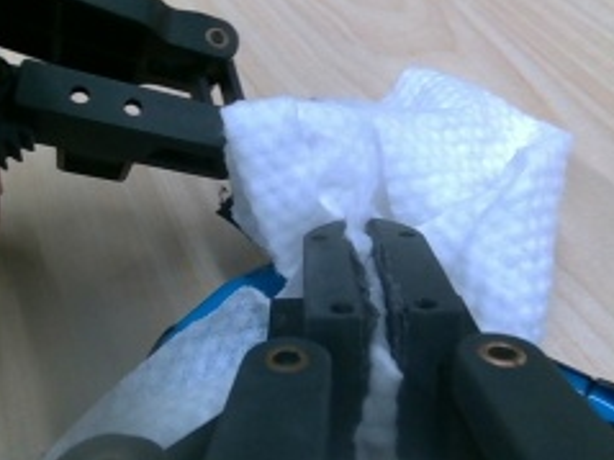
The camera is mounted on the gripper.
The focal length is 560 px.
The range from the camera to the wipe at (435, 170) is 114 millimetres.
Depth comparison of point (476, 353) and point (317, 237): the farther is point (317, 237).
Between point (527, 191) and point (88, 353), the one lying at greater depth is point (88, 353).
